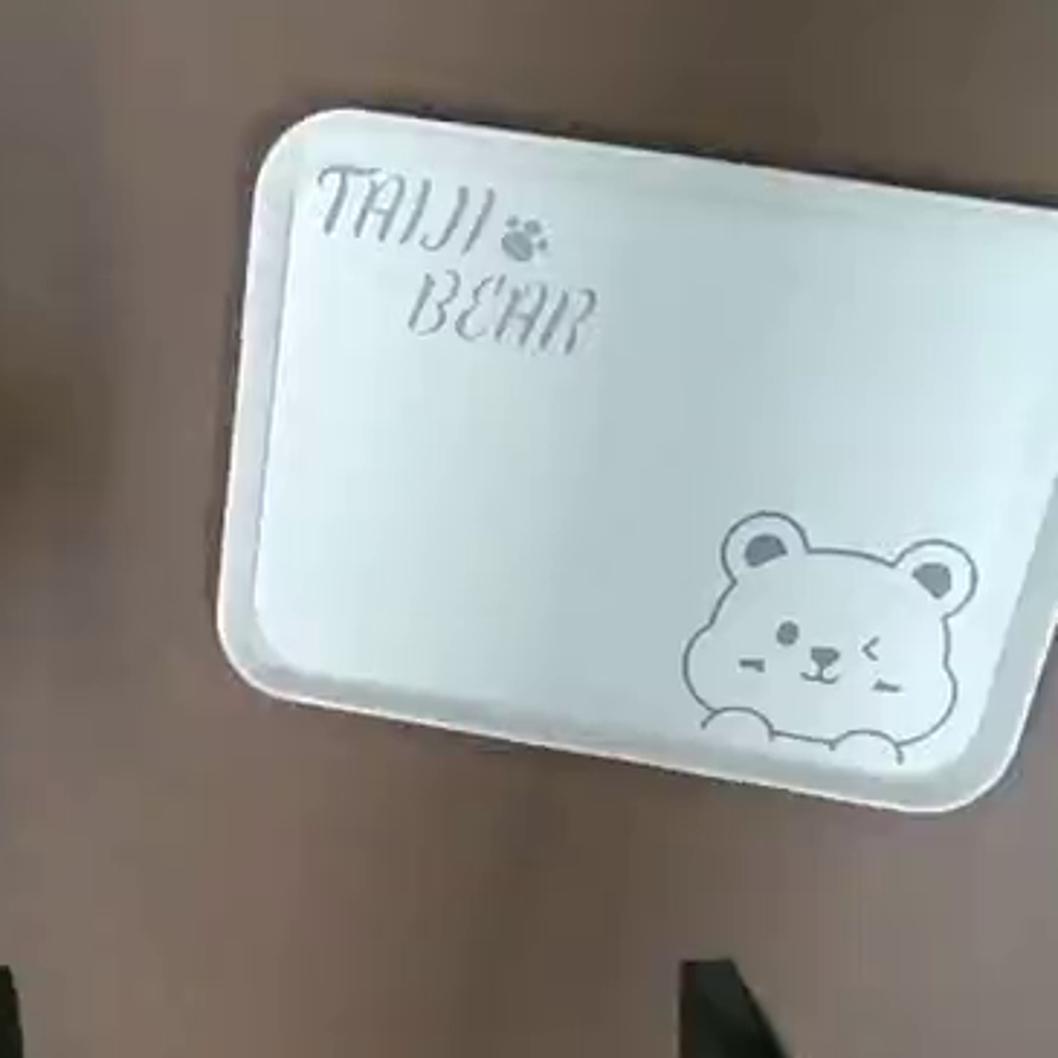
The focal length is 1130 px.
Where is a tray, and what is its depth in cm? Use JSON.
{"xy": [671, 462], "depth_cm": 41.3}
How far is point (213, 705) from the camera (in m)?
0.47
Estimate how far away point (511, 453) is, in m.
0.42
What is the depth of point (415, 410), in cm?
42.0
